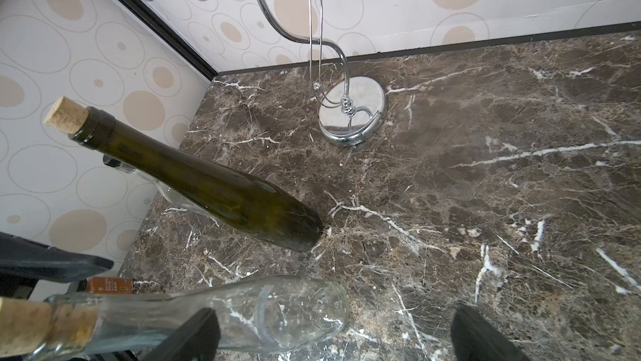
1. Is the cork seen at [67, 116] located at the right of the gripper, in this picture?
No
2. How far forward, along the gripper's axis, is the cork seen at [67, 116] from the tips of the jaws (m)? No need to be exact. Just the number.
0.11
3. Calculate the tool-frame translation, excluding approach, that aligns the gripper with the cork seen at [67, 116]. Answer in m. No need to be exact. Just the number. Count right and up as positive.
[-0.19, 0.05]
